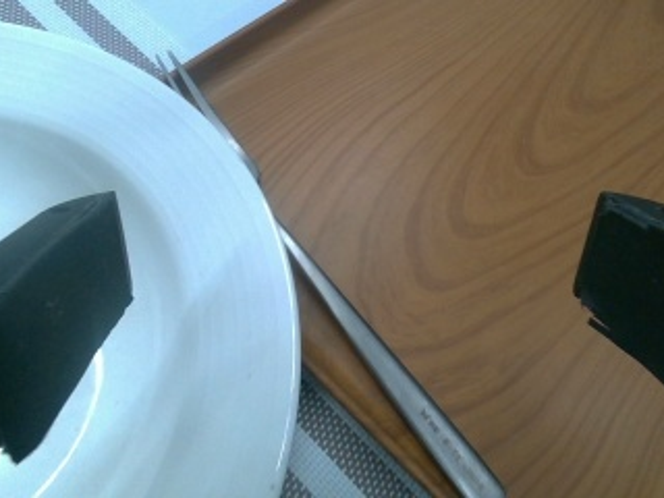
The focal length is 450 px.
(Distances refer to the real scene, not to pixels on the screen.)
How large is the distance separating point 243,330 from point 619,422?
135 millimetres

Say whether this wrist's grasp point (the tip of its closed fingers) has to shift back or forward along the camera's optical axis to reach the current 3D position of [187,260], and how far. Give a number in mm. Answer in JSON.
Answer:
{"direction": "forward", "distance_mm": 22}

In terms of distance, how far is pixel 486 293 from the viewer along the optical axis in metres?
0.17

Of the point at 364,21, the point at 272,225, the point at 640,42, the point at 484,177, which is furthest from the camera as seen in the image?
the point at 640,42

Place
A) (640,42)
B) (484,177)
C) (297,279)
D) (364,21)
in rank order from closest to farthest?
(297,279) < (484,177) < (364,21) < (640,42)

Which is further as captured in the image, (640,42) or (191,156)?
(640,42)

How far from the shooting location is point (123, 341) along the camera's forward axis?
135 mm

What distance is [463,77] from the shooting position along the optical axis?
0.668 ft

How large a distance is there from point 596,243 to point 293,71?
147 mm

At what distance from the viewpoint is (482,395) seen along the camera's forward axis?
15.3 cm

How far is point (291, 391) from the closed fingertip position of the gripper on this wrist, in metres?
0.04

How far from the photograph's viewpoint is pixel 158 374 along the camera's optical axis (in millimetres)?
126

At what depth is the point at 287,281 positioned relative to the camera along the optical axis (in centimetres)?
12.6

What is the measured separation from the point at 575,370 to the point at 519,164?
0.275 ft

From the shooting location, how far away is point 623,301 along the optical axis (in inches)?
3.09

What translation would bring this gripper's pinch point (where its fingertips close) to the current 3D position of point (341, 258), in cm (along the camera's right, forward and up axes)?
(0.1, 5.5, -0.8)

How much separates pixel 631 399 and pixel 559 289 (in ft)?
0.15

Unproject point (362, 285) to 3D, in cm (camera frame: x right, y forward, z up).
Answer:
(1.1, 16.0, -1.3)

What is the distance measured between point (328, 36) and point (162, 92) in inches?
3.53

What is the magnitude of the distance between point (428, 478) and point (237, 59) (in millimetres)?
174

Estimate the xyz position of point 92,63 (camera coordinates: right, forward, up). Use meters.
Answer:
(-0.080, 0.148, 0.062)

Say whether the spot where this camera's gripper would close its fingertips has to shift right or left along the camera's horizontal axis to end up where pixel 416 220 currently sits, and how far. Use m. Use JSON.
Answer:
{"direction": "right", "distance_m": 0.029}

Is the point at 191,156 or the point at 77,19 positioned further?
the point at 77,19

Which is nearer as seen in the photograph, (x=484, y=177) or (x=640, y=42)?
(x=484, y=177)

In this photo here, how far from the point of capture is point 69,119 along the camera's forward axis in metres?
0.14

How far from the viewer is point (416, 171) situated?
7.12 inches

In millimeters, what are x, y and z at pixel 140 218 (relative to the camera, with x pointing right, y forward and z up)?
(-59, 138, 9)
